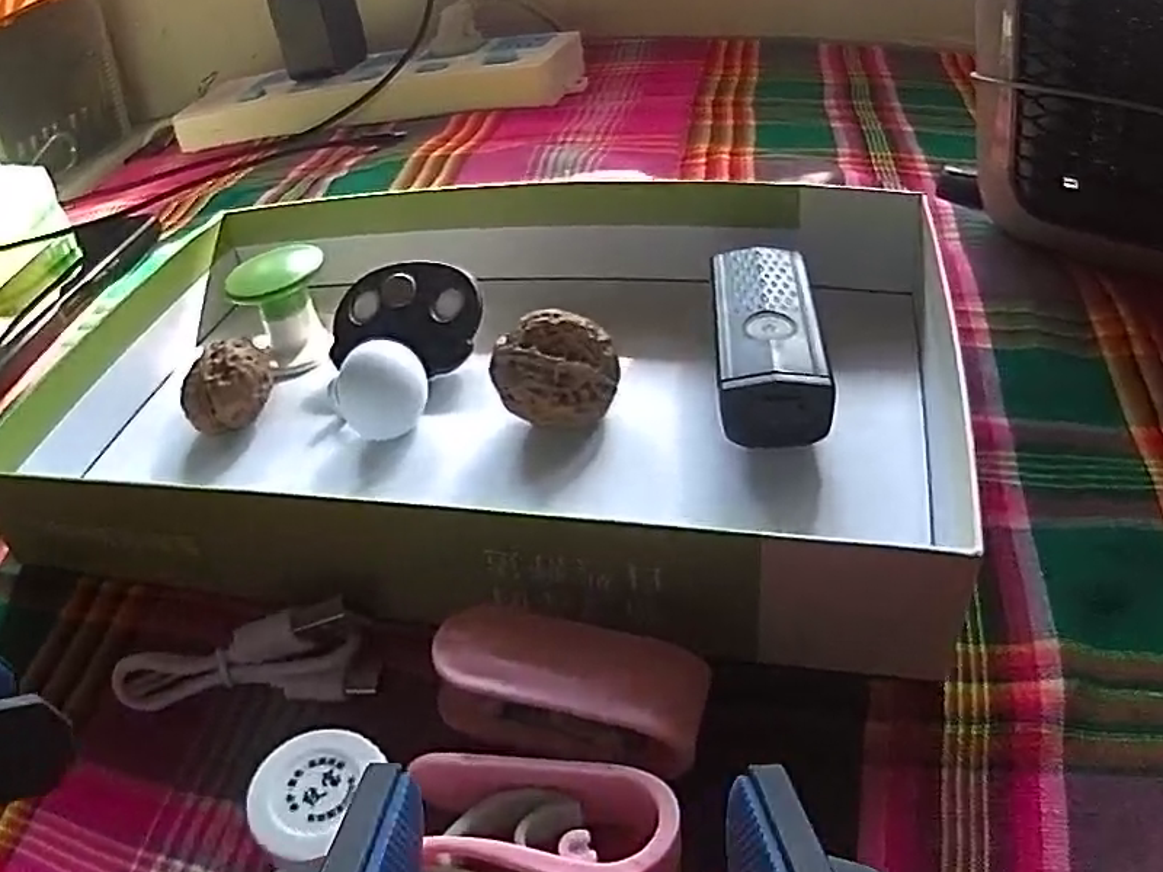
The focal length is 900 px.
Against the black remote @ column 778, row 391, is the white ball @ column 383, row 378 positioned right or left in this shot?
[A] left [B] right

A

Which way, up or down in the image, would the small heater @ column 1141, row 25 have to slide to end up at the white ball @ column 383, row 378?
[A] down [B] up

A

Relative to the black remote @ column 778, row 391, which way is the small heater @ column 1141, row 25 in the photo: right or left?
[A] left [B] right

B

Is the white ball @ column 383, row 378 narrow enough relative to a 1 centimeter gripper opening?
[A] No [B] Yes

A

